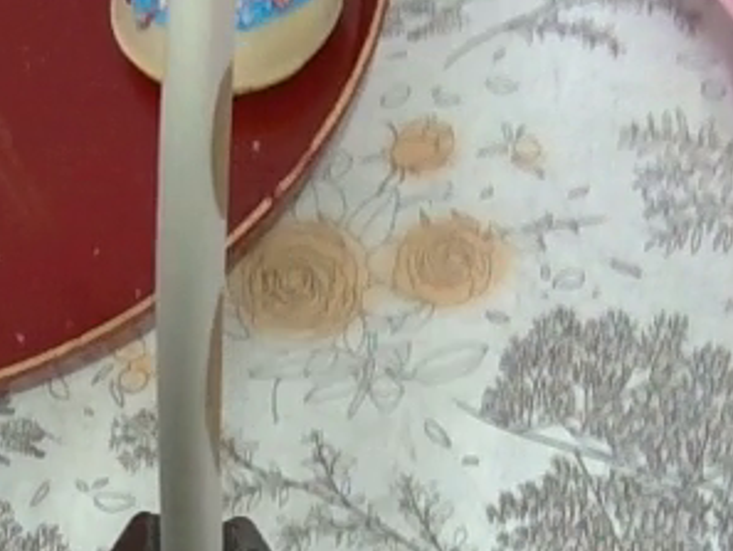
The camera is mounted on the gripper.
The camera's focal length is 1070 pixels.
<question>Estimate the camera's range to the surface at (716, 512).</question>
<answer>around 0.270 m</answer>
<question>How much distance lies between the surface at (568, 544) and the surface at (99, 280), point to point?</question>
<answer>around 0.147 m</answer>
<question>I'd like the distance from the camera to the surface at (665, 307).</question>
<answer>around 0.297 m</answer>
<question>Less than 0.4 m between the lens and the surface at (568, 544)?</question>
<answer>yes</answer>
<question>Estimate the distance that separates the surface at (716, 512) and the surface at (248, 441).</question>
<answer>around 0.118 m</answer>
